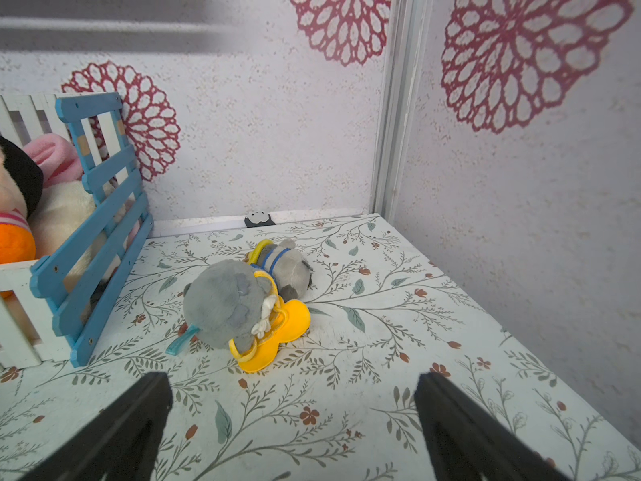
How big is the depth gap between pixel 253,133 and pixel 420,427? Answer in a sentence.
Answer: My estimate is 243 millimeters.
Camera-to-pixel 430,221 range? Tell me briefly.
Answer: Estimated at 469 millimeters.
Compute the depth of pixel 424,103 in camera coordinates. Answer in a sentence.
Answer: I'd say 451 millimeters.
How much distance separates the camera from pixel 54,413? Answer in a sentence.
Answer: The depth is 201 millimeters.
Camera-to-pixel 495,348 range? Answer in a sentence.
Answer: It's about 290 millimeters away.
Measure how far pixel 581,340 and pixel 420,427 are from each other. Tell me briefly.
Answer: Somewhere around 191 millimeters.
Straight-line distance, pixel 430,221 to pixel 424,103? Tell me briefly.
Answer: About 178 millimeters.
